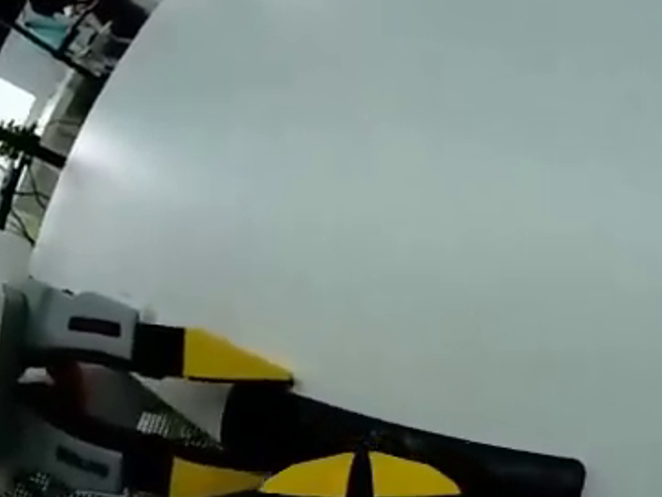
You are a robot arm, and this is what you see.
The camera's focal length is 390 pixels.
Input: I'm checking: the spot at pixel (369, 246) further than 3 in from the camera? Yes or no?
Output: Yes.
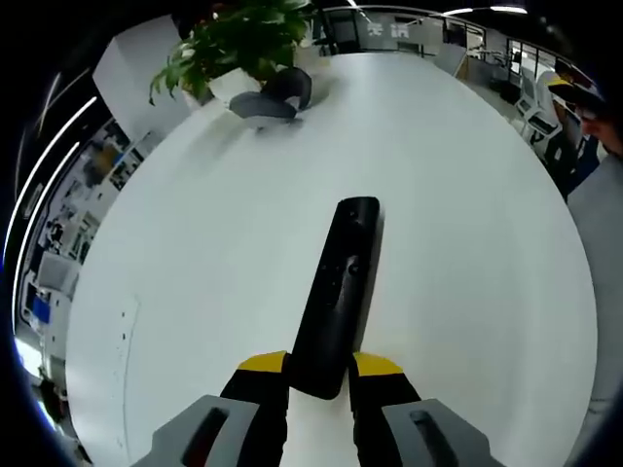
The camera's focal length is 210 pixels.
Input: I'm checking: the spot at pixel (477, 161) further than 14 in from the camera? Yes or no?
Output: No.
